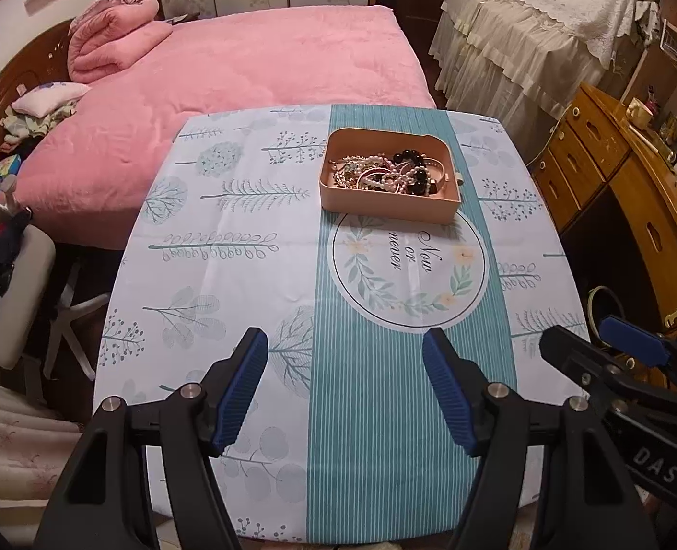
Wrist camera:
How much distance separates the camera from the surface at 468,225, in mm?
Approximately 376 millimetres
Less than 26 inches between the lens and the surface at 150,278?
Yes
